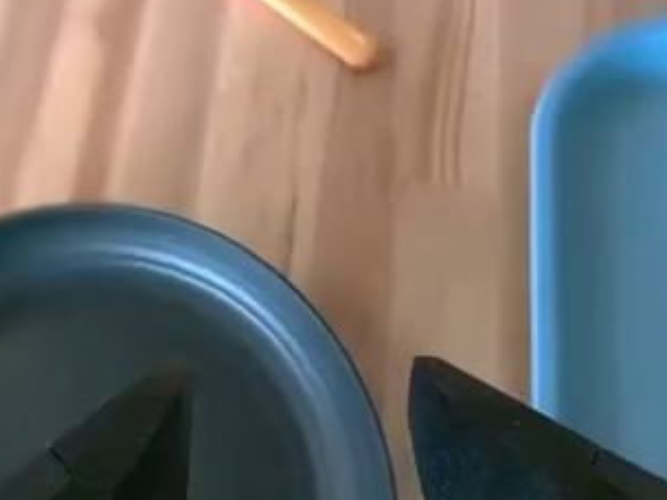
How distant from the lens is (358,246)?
0.32 metres

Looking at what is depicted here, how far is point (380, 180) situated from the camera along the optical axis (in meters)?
0.33

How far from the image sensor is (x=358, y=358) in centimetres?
30.0

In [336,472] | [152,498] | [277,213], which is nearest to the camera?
[152,498]

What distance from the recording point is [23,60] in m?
0.36

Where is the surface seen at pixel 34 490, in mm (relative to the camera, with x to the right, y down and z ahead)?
(-28, 22, 62)

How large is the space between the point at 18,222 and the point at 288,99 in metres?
0.14

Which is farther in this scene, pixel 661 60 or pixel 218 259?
pixel 661 60

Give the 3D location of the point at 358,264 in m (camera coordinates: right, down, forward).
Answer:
(0.010, 0.006, 0.316)

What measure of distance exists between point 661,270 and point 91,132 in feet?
0.87

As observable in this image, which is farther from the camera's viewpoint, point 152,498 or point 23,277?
point 23,277

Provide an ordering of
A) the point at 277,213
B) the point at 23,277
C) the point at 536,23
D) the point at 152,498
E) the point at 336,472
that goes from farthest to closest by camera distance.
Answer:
the point at 536,23
the point at 277,213
the point at 23,277
the point at 336,472
the point at 152,498

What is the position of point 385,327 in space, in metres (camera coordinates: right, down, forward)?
(0.021, 0.033, 0.305)

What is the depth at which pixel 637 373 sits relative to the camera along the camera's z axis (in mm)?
296

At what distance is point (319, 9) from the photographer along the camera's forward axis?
0.36 meters

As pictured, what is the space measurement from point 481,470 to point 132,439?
0.131 ft

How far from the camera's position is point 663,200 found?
1.059 ft

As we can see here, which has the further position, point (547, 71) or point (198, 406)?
point (547, 71)

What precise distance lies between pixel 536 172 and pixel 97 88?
0.21m

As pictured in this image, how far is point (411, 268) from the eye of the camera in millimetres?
315

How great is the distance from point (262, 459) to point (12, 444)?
4.14 inches

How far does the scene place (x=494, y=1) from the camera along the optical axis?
0.37 meters

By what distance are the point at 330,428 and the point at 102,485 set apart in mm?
211
